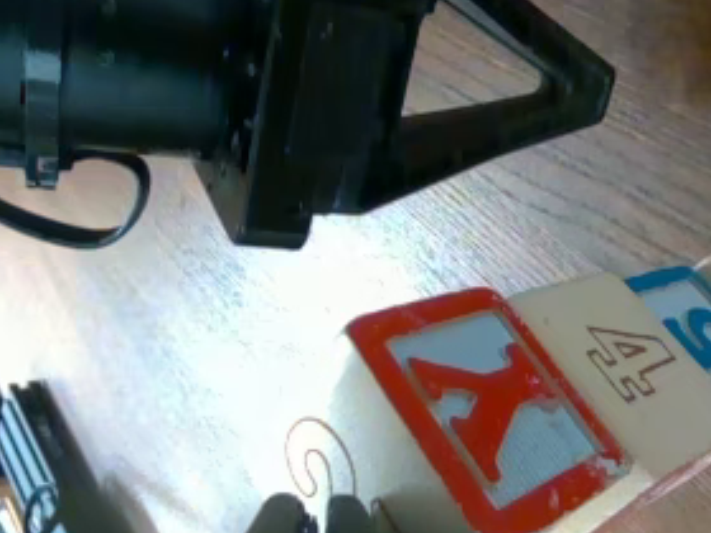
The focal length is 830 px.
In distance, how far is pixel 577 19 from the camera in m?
0.241

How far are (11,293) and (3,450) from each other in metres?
0.111

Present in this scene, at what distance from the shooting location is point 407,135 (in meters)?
0.190

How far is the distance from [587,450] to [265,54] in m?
0.087

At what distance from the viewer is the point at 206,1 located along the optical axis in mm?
151

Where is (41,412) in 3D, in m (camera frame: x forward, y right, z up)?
(0.539, -0.208, -0.096)

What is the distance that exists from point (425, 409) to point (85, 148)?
0.103 metres

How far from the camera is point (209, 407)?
397mm

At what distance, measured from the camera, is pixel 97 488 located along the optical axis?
49.8 centimetres

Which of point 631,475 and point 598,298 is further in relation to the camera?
point 598,298

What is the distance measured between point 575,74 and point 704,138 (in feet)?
0.135

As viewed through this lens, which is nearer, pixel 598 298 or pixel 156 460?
pixel 598 298

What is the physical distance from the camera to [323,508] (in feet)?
0.342

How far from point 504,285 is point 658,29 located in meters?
0.089

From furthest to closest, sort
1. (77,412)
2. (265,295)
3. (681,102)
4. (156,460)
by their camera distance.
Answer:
(77,412), (156,460), (265,295), (681,102)

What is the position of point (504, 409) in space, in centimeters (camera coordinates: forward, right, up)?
(10.7, 1.9, -1.8)

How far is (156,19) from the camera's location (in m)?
0.148

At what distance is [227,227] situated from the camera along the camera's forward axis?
0.510ft

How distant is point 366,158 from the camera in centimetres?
16.9

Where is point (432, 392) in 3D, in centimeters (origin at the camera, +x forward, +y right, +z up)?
(10.3, 0.9, -1.5)

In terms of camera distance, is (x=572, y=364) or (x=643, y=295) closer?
(x=572, y=364)

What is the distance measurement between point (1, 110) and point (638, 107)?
0.543 ft

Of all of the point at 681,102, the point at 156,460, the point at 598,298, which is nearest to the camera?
the point at 598,298
